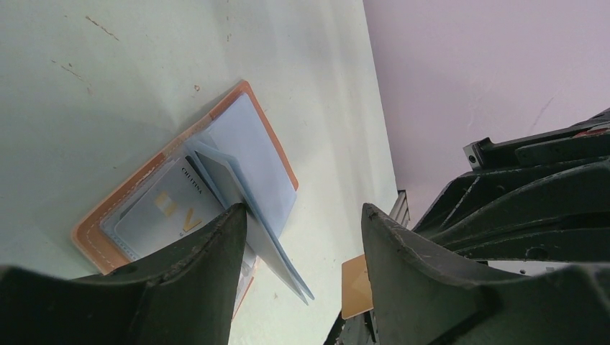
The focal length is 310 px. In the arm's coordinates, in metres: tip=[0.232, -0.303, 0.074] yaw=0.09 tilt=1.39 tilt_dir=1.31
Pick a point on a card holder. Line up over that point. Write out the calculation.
Card holder: at (96, 244)
Spot straight below the gripper: (198, 221)
Error right in the picture ~ -0.057 m
Error up in the picture ~ -0.017 m
Picture right, in the arm's axes = (cos(yaw), sin(yaw)) = (cos(0.09), sin(0.09)) = (0.996, 0.090)
Picture up, in the arm's axes = (-sin(yaw), cos(yaw)) = (-0.090, 0.996)
Move = error right * picture right + error up * picture up = -0.057 * (0.996, 0.090) + (-0.017) * (-0.090, 0.996) = (-0.055, -0.022) m
Target = tip + move = (0.232, -0.303) + (-0.055, -0.022) = (0.177, -0.325) m
Distance to move = sqrt((-0.055)**2 + (-0.022)**2) = 0.059 m
Lined up already (within 0.02 m)? 0.059 >= 0.02, so no
